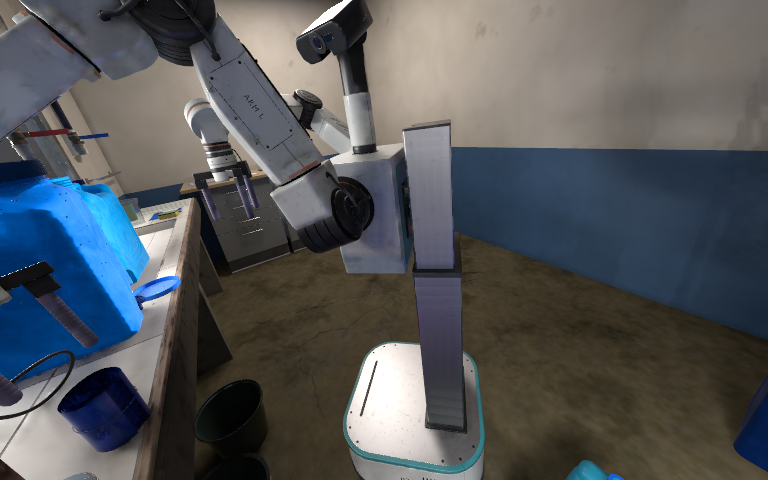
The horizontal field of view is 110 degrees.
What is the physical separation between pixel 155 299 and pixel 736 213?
2418 millimetres

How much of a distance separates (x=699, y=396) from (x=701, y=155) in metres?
1.12

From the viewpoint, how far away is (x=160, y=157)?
8.588 ft

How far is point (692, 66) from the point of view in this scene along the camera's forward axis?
1.27 m

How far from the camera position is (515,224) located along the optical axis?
2332 millimetres

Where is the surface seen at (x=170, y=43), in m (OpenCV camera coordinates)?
(-0.284, -0.262, 0.361)

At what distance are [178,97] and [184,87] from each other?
11.1 cm

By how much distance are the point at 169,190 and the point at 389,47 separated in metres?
2.74

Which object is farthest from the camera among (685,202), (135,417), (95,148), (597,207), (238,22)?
(238,22)

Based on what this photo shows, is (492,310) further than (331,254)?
No

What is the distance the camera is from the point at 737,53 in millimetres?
1158

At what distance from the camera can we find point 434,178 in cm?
58.8

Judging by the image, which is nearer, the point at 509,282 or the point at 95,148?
the point at 509,282

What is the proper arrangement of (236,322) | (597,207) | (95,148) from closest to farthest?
1. (597,207)
2. (236,322)
3. (95,148)

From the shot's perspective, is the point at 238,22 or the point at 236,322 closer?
the point at 236,322

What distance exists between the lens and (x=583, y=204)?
6.034 feet

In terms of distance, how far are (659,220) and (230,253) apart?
10.736ft

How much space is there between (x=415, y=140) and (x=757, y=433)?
58.28 inches

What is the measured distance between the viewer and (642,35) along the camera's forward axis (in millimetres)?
1370

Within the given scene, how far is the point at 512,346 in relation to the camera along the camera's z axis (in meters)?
1.50

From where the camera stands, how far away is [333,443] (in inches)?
45.86

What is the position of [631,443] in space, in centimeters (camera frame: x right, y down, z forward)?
(94.0, 77.3, 103.0)

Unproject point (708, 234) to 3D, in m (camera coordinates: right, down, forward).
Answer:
(1.672, -0.028, 1.396)
